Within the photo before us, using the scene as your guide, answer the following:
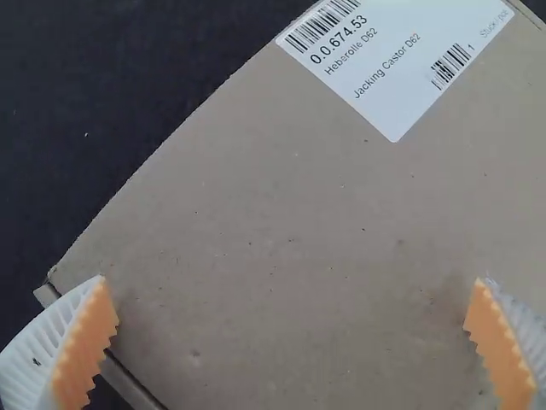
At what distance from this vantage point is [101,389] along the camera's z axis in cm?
19.3

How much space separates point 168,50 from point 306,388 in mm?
177

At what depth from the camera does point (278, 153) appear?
144mm

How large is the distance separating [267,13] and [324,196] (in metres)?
0.13

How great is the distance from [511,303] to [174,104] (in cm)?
17.4

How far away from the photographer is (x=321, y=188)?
0.468 ft

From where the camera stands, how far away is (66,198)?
210 mm

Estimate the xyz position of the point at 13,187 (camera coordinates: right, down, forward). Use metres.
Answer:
(-0.152, -0.014, 0.211)

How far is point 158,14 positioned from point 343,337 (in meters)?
0.19

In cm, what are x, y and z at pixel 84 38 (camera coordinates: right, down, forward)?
(-12.0, -9.9, 22.6)

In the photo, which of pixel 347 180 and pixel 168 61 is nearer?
pixel 347 180

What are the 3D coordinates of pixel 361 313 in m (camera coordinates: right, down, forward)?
(0.020, 0.030, 0.137)

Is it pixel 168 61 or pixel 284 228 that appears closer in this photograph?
pixel 284 228

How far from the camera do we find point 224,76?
22.0cm

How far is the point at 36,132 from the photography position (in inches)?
8.51

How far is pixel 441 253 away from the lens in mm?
141

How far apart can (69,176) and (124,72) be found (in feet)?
0.20

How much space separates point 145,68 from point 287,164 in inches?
4.84

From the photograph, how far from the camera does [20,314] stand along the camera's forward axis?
0.20m

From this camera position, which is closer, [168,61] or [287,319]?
[287,319]

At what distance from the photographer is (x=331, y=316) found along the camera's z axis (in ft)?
0.45
